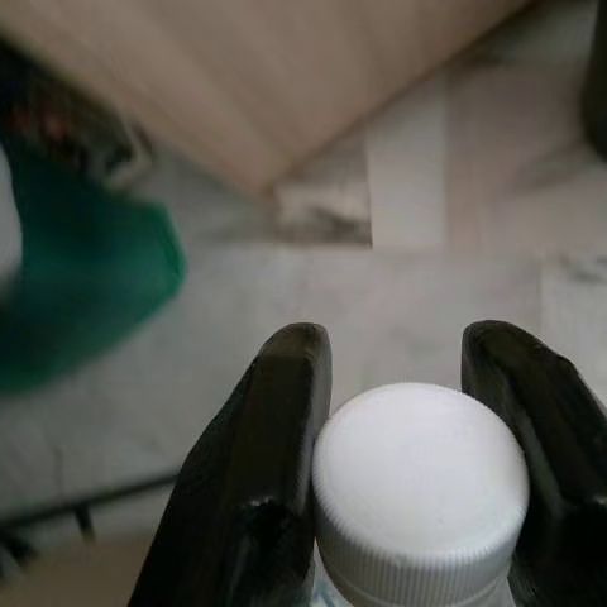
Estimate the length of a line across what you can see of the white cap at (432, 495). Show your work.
Physical size: about 2.6 cm
Edge pixels: (315, 495), (529, 495)
Size in pixels = 529 - 315 = 214 px
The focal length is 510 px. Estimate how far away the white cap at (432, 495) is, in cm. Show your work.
Depth = focal length * physical size / size in pixels = 510 * 2.6 / 214 = 6.2 cm
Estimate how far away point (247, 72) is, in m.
0.496
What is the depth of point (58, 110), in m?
0.785
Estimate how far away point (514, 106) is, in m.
0.787
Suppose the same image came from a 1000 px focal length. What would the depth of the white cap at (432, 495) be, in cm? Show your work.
Depth = focal length * physical size / size in pixels = 1000 * 2.6 / 214 = 12.1 cm
